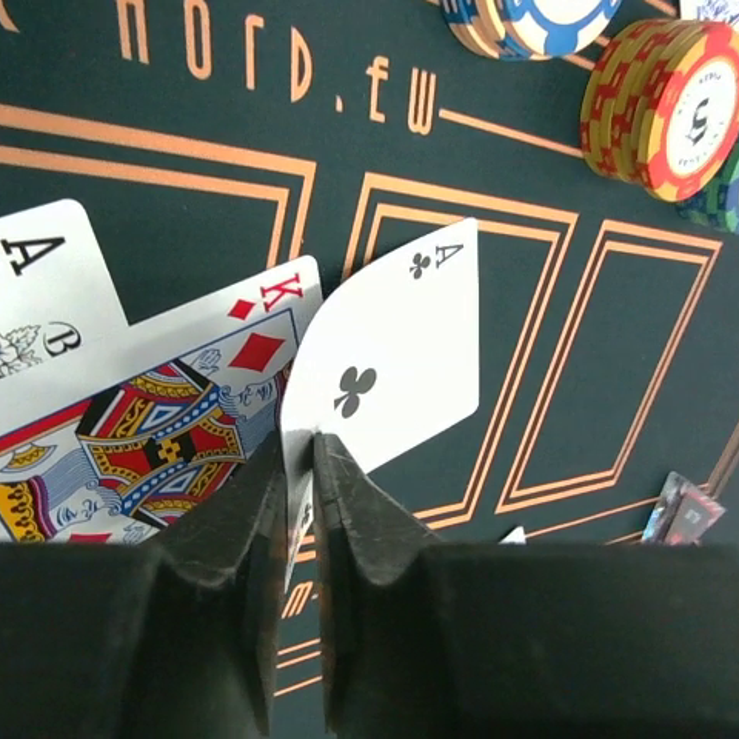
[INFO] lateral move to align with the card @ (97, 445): Left 4 cm
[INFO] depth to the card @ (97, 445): 12 cm
